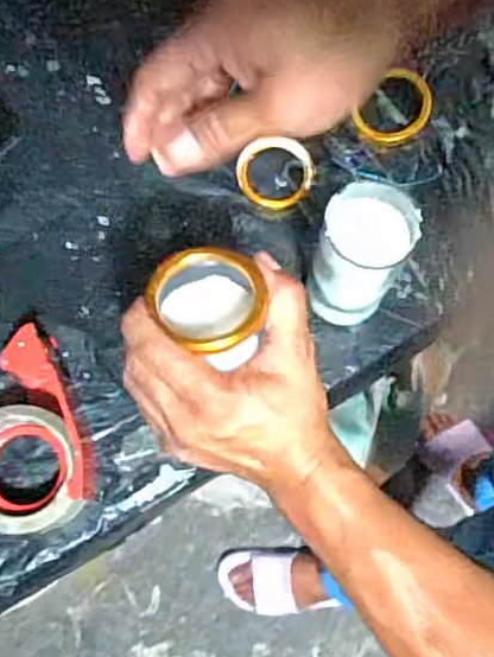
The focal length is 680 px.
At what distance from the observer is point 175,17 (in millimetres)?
668

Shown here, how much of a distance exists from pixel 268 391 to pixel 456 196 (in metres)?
0.364

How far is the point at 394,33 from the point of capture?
0.328 m

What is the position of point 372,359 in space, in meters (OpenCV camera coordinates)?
(0.110, 0.031, 0.610)

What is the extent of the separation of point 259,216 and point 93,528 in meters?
0.308

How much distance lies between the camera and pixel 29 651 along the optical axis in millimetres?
1118

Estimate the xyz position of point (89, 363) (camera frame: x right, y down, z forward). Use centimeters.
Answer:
(-13.6, 3.2, 58.4)

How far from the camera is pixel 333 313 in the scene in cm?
61.6

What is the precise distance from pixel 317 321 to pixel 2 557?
0.333m

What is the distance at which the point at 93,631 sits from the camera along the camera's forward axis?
1130mm

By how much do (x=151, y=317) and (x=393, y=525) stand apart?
0.175m

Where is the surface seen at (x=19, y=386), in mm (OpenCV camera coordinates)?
(-196, 51, 576)

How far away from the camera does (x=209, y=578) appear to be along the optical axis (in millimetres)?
1200

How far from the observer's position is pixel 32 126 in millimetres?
654

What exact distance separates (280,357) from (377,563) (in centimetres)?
12.4

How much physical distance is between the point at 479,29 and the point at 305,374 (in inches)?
17.63

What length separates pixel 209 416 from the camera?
35.6 centimetres

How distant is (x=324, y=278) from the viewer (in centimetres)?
62.4
